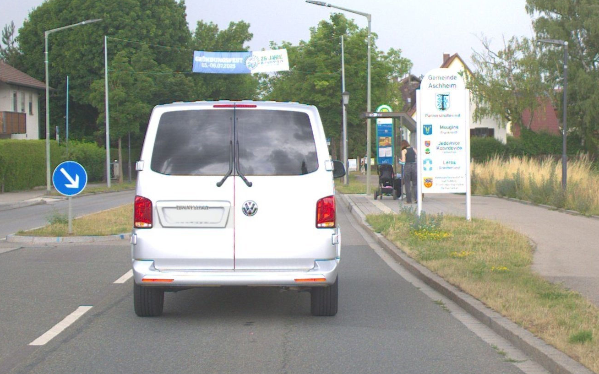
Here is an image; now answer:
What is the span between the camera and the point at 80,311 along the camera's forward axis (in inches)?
578

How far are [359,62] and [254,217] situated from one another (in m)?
63.3

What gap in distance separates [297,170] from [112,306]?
2956mm

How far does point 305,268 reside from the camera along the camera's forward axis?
13.3 m

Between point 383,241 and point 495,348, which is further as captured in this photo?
point 383,241

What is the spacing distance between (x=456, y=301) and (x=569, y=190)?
25.3 meters

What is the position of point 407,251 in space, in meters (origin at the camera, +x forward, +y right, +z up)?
(22.60, 1.56, -0.92)

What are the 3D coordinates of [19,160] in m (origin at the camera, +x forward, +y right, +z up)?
(61.28, -10.93, 1.03)

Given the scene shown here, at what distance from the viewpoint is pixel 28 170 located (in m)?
63.5

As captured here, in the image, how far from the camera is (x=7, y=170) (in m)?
60.3

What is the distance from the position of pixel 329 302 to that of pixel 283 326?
0.52m

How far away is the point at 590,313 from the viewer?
1375 cm

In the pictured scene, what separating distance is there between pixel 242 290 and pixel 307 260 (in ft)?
2.02

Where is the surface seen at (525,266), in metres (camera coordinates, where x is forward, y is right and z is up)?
(18.91, 2.72, -0.95)

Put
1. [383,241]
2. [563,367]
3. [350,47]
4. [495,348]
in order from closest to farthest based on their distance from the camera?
[563,367] < [495,348] < [383,241] < [350,47]

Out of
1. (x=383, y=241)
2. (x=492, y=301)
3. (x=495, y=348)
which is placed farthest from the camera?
(x=383, y=241)

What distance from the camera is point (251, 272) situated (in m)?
13.3

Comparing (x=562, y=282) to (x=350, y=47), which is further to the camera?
(x=350, y=47)

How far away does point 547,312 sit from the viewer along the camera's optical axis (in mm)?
13647

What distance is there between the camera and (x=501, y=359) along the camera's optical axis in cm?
1163

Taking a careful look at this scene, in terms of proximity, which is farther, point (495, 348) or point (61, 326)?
point (61, 326)

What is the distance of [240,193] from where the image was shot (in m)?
13.4

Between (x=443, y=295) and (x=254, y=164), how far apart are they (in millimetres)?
4062
